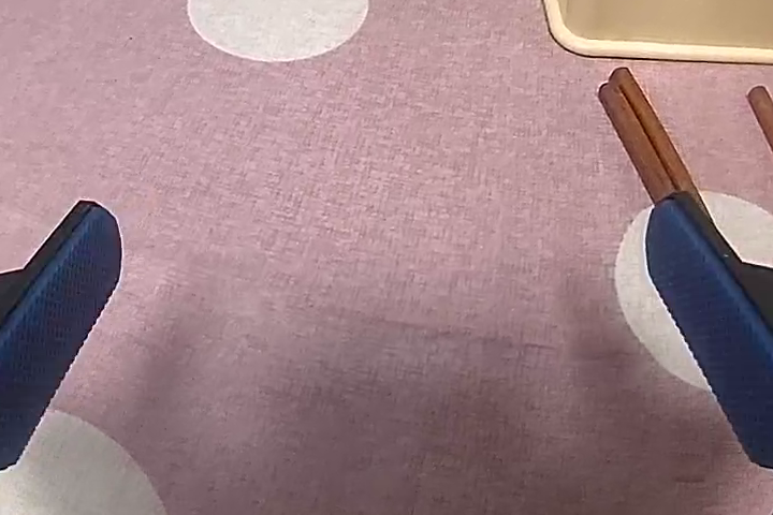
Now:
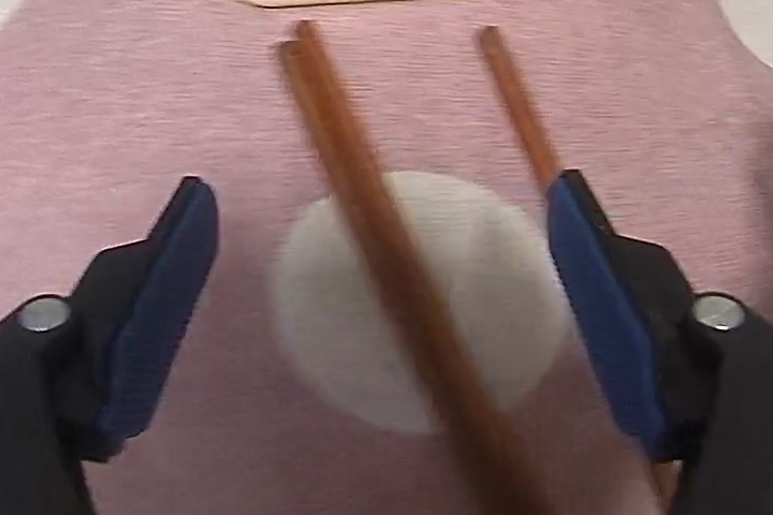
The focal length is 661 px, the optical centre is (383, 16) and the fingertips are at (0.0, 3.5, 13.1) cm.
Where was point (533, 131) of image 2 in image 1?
out of view
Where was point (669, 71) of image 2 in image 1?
out of view
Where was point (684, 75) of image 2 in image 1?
out of view
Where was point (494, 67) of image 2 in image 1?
[762, 119]
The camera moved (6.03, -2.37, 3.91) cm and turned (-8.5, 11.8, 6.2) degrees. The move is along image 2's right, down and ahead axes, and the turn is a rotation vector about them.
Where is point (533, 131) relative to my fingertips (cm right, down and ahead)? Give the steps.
Match in image 1: out of view, so can't triangulate
Depth by eye: about 17.9 cm
Right of the camera: about 4.2 cm
Down from the camera: about 3.2 cm
From the fingertips = (right, down, depth) - fingertips = (4.2, 3.2, 17.9) - (0.0, 3.5, 13.1) = (4.2, -0.3, 4.8) cm
Would closing now pinch that exact spot? no
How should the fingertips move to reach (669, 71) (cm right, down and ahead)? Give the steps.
Match in image 1: out of view, so can't triangulate
Depth by eye: about 20.5 cm
Right of the camera: about 9.5 cm
Down from the camera: about 1.8 cm
From the fingertips = (right, down, depth) - fingertips = (9.5, 1.8, 20.5) - (0.0, 3.5, 13.1) = (9.5, -1.7, 7.4) cm
Would closing now pinch that exact spot? no
